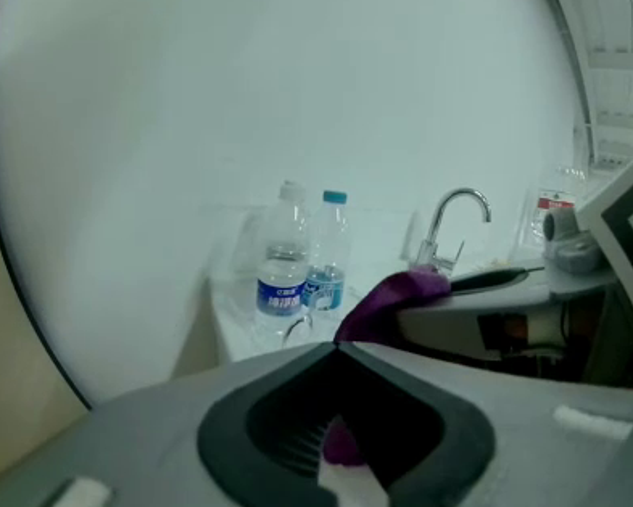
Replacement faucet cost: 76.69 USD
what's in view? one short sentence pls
Two plastic bottles, a chrome faucet, a purple item with a dark end, a white wall and some grey and white equipment on the right.
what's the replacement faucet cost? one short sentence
The replacement faucet costs 76.69 USD.
Which is the more distant of point (266, 94) and the point at (384, 298)?
Point (266, 94)
Which is further off, point (545, 152) or point (397, 287)?
Point (545, 152)
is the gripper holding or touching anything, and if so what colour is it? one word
Purple
What's the depth to point (432, 166)?
Around 0.589 metres
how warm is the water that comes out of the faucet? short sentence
I can't tell the water temperature from a photo.
